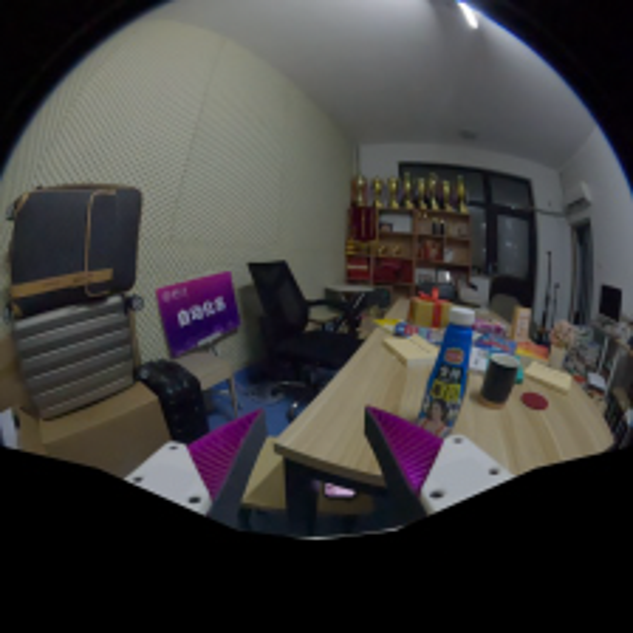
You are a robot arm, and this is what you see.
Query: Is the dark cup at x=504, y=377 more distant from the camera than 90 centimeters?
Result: No.
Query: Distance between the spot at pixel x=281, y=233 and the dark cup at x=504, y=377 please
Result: About 207 centimeters.
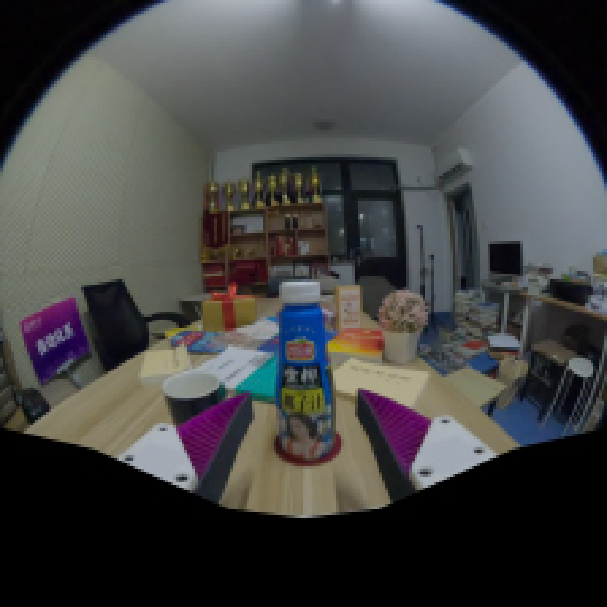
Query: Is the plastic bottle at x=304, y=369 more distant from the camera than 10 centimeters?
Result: Yes.
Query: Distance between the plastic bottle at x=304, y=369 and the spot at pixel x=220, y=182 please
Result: About 395 centimeters.
